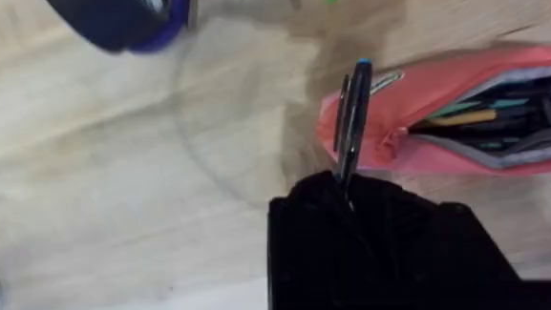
How much distance separates the camera from the spot at column 407, row 152? -> 30.2 cm.
Is the separation between the spot at column 510, row 108 and the camera under 80 cm? -> Yes.
Find the real distance, not the image one, between the spot at column 539, row 235 and the spot at column 5, row 17. -> 60.9 cm.
The spot at column 45, row 235 and the spot at column 5, row 17: which one is nearer to the camera? -> The spot at column 5, row 17.
Check whether the distance from the camera to the spot at column 539, row 235 exceeds 70 cm. -> No.
Estimate the distance from the camera to the spot at column 245, row 103. -> 36.4 cm.
What distance is the spot at column 95, row 75 from the camera at? -> 36.5 cm.
